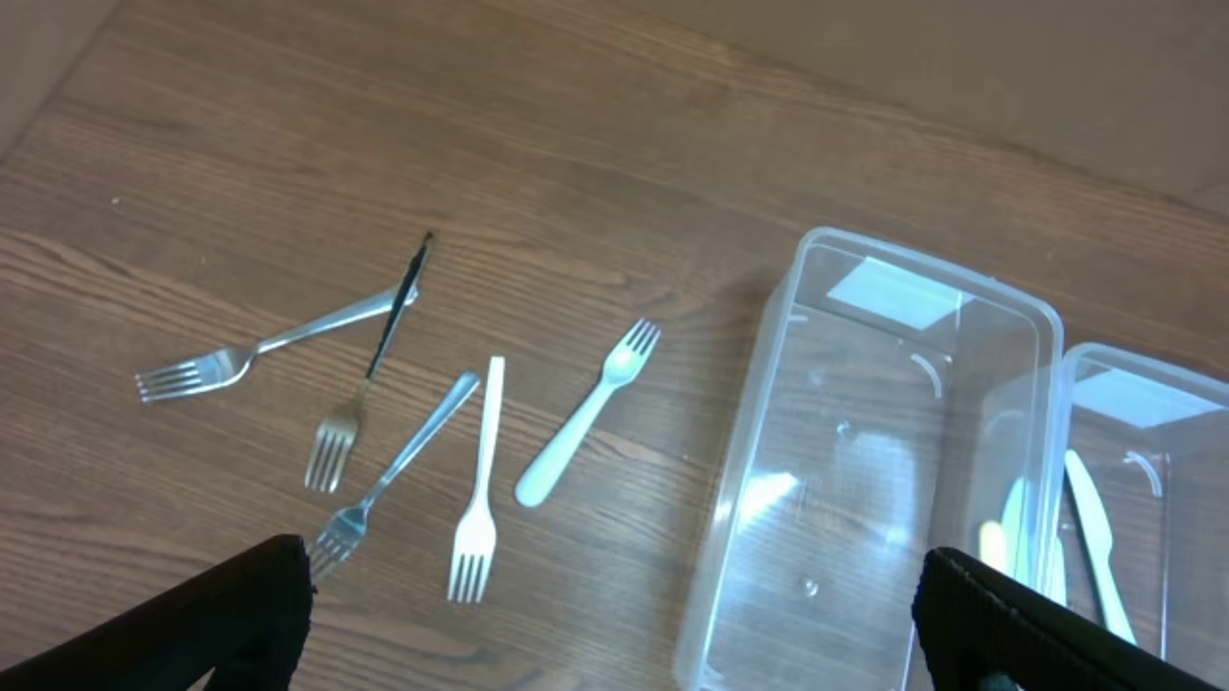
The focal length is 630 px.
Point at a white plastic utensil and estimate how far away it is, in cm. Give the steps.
Position in the image: (628, 356)
Edges: (524, 503), (652, 324)
Apparent size = √((652 - 524)² + (503 - 324)²) = 220 px
Actual size ≈ 16.3 cm
Distance = focal length · actual size / apparent size = 630 · 16.3 / 220 = 46.7 cm
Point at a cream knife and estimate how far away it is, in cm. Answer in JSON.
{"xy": [1095, 521], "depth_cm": 47.2}
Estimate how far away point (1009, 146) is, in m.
0.57
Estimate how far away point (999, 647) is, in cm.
7.6
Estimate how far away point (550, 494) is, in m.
0.44
